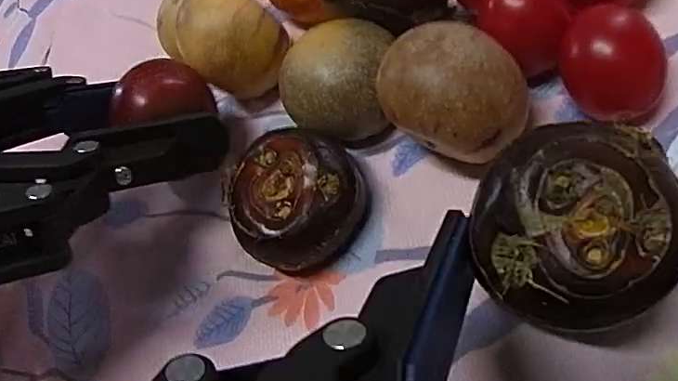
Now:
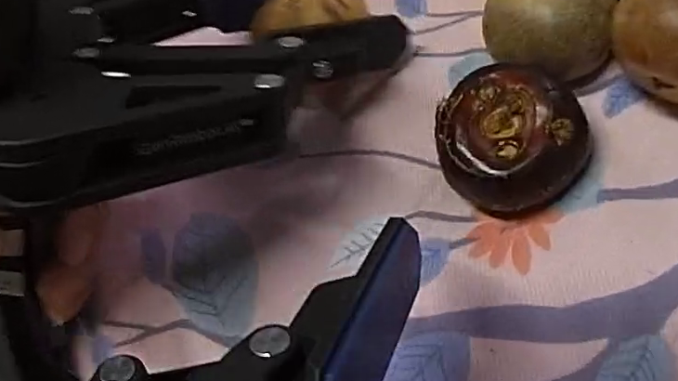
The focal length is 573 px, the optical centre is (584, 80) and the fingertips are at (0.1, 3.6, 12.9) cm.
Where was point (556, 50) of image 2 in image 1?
[333, 112]
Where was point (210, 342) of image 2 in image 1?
out of view
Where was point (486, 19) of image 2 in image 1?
[281, 84]
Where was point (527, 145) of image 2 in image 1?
[298, 204]
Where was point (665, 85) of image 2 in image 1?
[427, 142]
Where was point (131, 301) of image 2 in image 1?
[19, 352]
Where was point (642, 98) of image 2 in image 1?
[426, 155]
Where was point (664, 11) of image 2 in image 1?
[410, 68]
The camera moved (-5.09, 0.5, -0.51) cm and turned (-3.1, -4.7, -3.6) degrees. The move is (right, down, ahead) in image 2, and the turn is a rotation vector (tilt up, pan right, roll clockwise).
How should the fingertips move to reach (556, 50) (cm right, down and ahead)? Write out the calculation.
Same point in image 1: (333, 112)
Lens distortion: too large to triangulate
Depth by eye ~ 16.4 cm
Right of the camera = (x - centre x) * depth / focal length = (556 - 584) * 16.4 / 573 = -0.8 cm
Down from the camera = (y - centre y) * depth / focal length = (50 - 80) * 16.4 / 573 = -0.9 cm
Offset = (right, down, depth) - fingertips = (-0.8, -0.9, 16.4) - (0.1, 3.6, 12.9) = (-0.9, -4.5, 3.5) cm
Between the fingers? no
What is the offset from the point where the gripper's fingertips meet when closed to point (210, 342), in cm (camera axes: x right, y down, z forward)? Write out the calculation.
Same point in image 1: out of view, so can't triangulate
Depth by eye ~ 13.3 cm
Right of the camera ~ -11.4 cm
Down from the camera ~ 8.0 cm
Offset = (right, down, depth) - fingertips = (-11.4, 8.0, 13.3) - (0.1, 3.6, 12.9) = (-11.5, 4.4, 0.4) cm
Between the fingers? no
